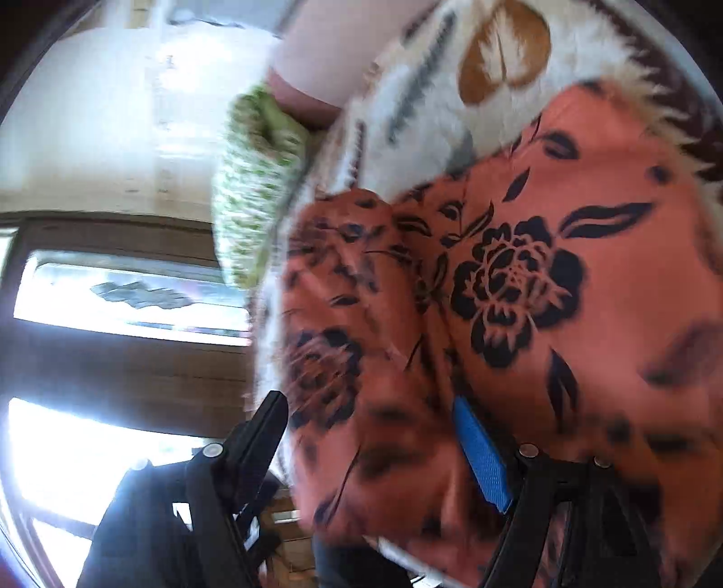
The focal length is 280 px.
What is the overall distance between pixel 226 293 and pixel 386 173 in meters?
1.118

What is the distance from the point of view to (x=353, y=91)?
409 millimetres

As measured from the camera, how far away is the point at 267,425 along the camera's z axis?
88mm

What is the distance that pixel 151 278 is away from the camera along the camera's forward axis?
38.61 inches

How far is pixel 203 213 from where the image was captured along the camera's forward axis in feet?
3.759

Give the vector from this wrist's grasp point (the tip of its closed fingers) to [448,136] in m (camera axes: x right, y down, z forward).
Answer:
(0.074, -0.203, 0.077)

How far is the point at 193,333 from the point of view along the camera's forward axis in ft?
3.452

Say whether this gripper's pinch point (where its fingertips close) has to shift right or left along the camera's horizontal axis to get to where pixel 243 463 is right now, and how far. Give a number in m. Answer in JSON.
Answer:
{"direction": "left", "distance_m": 0.037}

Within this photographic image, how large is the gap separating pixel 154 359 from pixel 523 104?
52.02 inches

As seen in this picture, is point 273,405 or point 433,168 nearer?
point 273,405

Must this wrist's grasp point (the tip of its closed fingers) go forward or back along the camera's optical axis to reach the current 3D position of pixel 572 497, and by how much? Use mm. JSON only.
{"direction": "back", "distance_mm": 78}

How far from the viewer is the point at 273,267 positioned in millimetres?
678

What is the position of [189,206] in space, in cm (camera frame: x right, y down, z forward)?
(-88.6, -56.2, 110.5)

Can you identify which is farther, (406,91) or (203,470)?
(406,91)

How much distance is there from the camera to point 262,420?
88mm

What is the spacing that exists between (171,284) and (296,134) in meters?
0.955

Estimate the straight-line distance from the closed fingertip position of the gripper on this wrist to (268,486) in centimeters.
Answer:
18.9

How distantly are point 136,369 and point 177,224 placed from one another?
704 millimetres

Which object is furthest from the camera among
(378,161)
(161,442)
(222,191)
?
(161,442)

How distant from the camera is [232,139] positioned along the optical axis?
505 millimetres

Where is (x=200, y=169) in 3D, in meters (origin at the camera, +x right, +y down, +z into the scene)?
(-0.712, -0.644, 0.912)

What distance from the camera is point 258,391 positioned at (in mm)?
688

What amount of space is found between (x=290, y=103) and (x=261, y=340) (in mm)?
598

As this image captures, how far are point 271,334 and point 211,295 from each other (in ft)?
2.421

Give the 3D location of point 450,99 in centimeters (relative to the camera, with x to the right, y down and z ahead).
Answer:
(8.3, -21.7, 20.2)

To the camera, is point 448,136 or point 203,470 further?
point 448,136

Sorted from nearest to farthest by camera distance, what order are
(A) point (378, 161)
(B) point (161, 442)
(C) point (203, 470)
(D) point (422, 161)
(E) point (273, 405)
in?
(C) point (203, 470) < (E) point (273, 405) < (D) point (422, 161) < (A) point (378, 161) < (B) point (161, 442)
